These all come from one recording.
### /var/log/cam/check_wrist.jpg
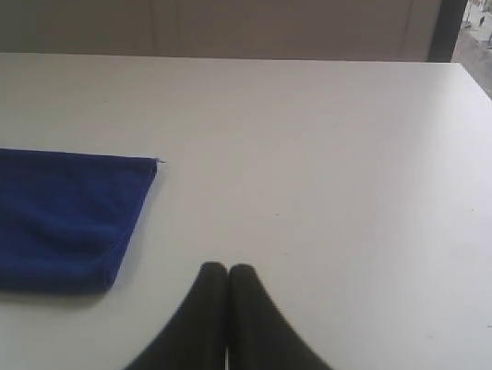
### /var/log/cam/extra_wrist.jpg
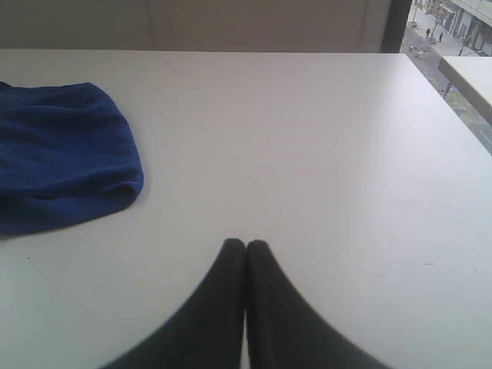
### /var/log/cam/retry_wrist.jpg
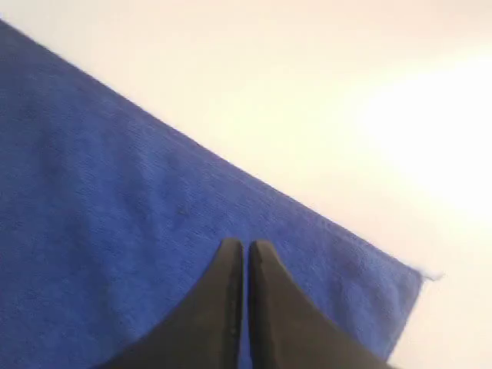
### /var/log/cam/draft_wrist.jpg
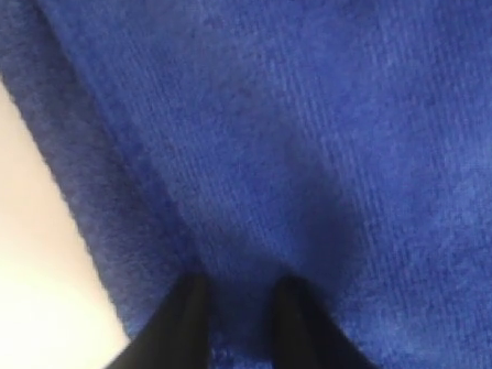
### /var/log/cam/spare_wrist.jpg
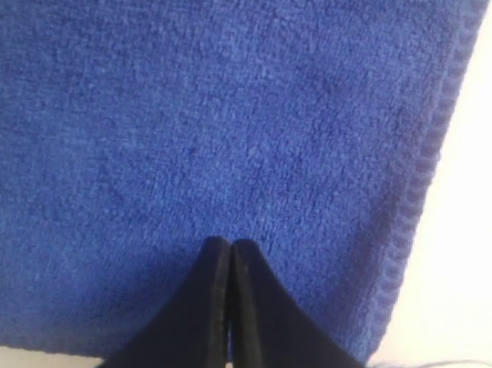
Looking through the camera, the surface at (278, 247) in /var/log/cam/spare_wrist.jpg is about 13.0cm away.
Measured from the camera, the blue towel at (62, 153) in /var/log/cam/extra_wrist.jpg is 42.3cm away.
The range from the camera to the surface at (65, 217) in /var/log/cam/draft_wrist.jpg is 12.1cm.
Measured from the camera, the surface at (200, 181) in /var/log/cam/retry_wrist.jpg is 21.1cm away.
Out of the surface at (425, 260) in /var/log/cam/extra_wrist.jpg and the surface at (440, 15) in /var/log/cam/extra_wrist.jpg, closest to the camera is the surface at (425, 260) in /var/log/cam/extra_wrist.jpg.
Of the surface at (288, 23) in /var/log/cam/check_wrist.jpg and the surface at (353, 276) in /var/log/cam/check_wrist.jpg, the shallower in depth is the surface at (353, 276) in /var/log/cam/check_wrist.jpg.
